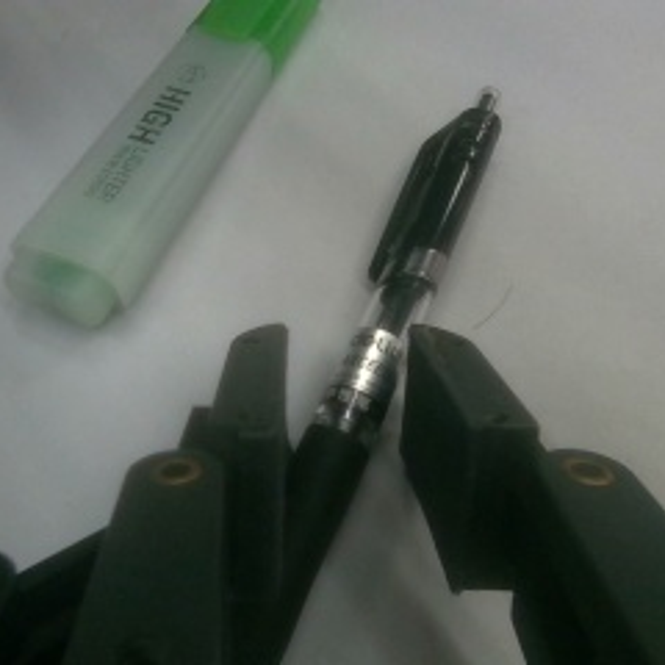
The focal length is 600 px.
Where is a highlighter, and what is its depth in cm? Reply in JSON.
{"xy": [92, 242], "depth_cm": 11.5}
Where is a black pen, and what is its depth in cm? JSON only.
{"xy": [417, 242], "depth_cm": 12.3}
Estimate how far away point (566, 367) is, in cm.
11.8
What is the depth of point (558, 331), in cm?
12.2
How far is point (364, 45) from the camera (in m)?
0.165
